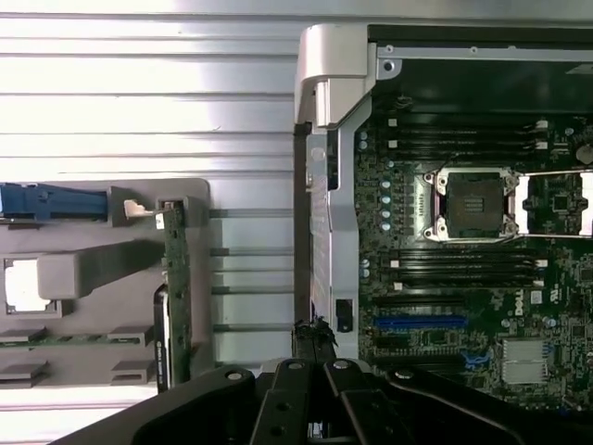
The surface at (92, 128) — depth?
Roughly 37.1 centimeters.

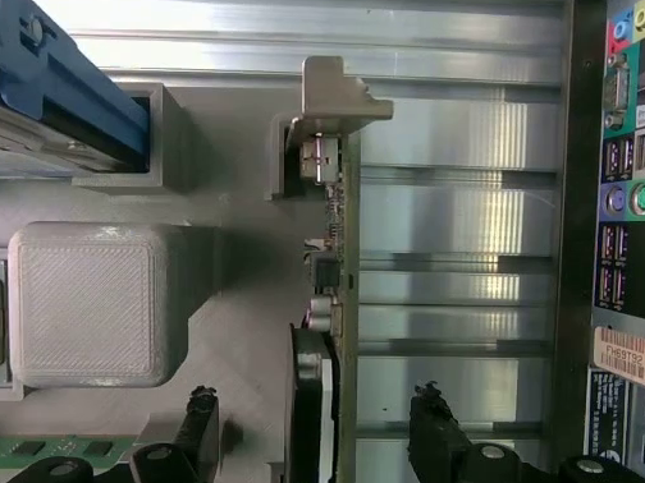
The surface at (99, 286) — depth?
Roughly 8.2 centimeters.

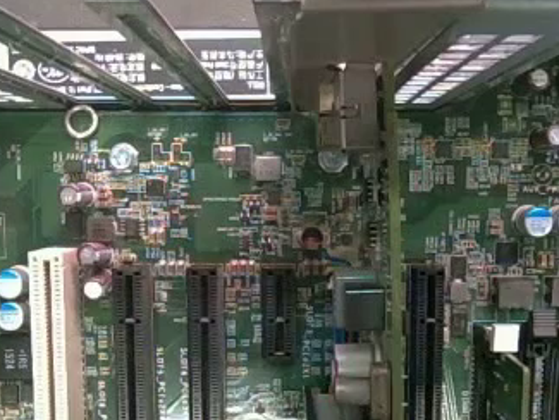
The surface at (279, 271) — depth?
Roughly 18.4 centimeters.

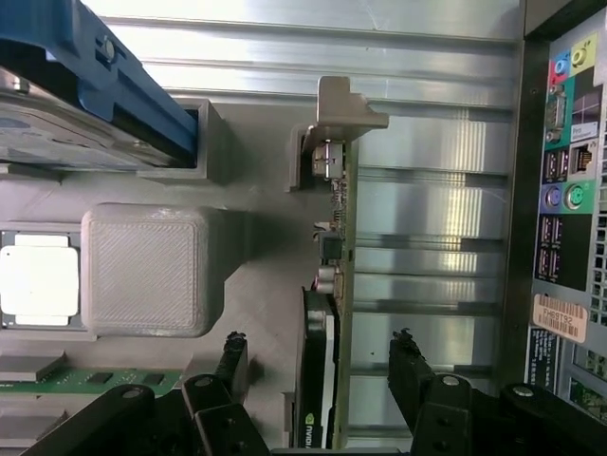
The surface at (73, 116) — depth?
Roughly 9.4 centimeters.

